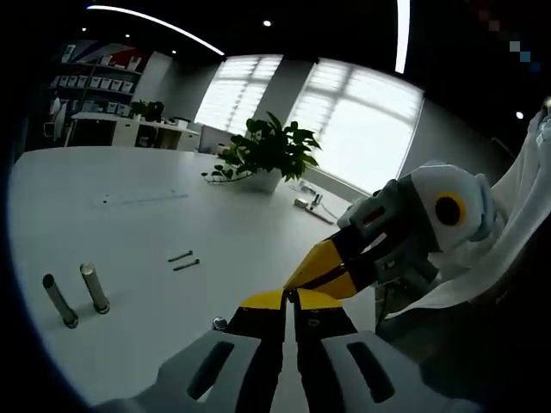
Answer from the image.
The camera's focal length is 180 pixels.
depth reading for pixel (x=275, y=101)	254.5 cm
3D dist pixel (x=318, y=277) to pixel (x=232, y=268)	21.9 cm
how much farther pixel (x=380, y=181) is than pixel (x=429, y=296)	190.7 cm
pixel (x=318, y=277) distance to camera	12.2 cm
larger camera distance pixel (x=378, y=181) or pixel (x=263, y=257)	Pixel (x=378, y=181)
camera range to pixel (x=232, y=268)	29.8 cm
pixel (x=263, y=257) to pixel (x=429, y=296) dist	34.0 cm
